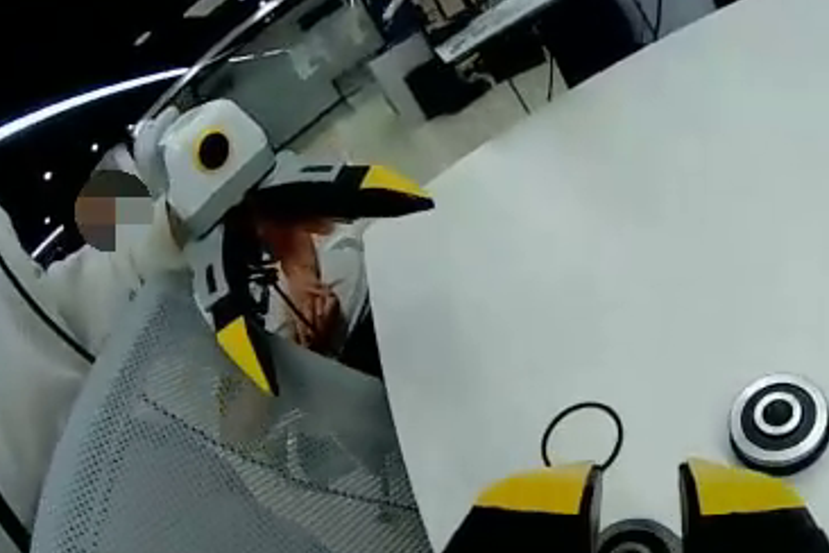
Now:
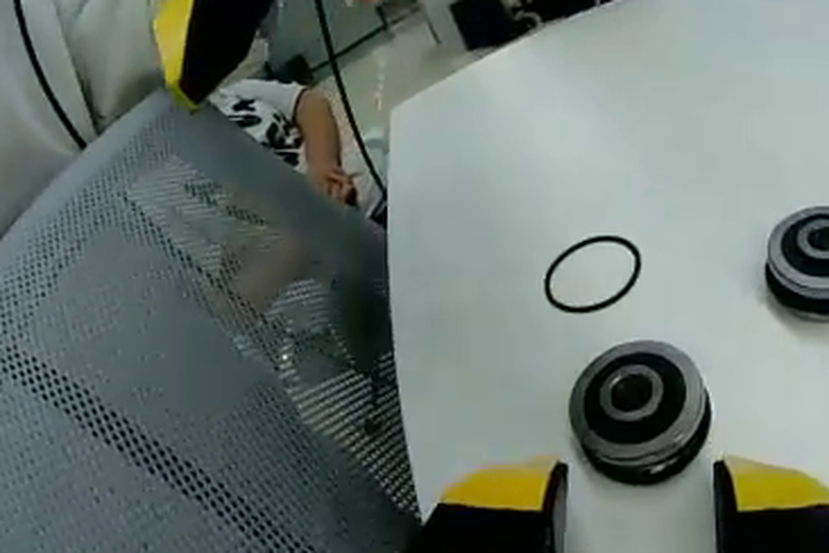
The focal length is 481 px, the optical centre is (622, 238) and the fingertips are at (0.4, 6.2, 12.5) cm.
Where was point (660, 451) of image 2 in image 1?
out of view
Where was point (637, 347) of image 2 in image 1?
[630, 525]
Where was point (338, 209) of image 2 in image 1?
[331, 364]
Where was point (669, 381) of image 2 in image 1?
out of view
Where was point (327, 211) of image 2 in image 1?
[321, 369]
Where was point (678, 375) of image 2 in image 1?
[664, 547]
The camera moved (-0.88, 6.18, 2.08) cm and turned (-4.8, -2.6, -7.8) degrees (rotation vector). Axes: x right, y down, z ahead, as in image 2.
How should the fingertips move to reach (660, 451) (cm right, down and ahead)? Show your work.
Same point in image 1: out of view, so can't triangulate
Estimated depth ≈ 12.4 cm
Right of the camera ≈ 1.0 cm
Down from the camera ≈ 5.9 cm
From the fingertips = (right, down, depth) - fingertips = (1.0, 5.9, 12.4) - (0.4, 6.2, 12.5) = (0.6, -0.3, -0.1) cm
Is that point where the fingertips would close? yes
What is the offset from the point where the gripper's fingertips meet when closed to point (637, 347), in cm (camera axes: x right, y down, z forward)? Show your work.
Same point in image 1: (630, 525)
Lens distortion: too large to triangulate
Estimated depth ≈ 15.0 cm
Right of the camera = (x - centre x) * depth / focal length = (637 - 622) * 15.0 / 481 = 0.5 cm
Down from the camera = (y - centre y) * depth / focal length = (347 - 238) * 15.0 / 481 = 3.4 cm
From the fingertips = (right, down, depth) - fingertips = (0.5, 3.4, 15.0) - (0.4, 6.2, 12.5) = (0.1, -2.8, 2.5) cm
Is that point where the fingertips would close? no
